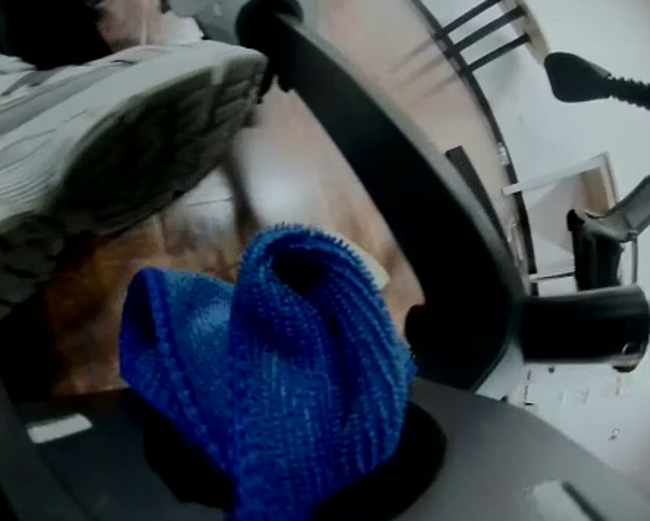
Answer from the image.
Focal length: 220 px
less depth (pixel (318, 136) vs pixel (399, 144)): pixel (399, 144)
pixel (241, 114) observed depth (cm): 13.3
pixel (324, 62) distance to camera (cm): 11.7
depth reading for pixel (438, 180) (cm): 11.8
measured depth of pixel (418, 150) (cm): 11.6
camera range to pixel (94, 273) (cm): 11.0
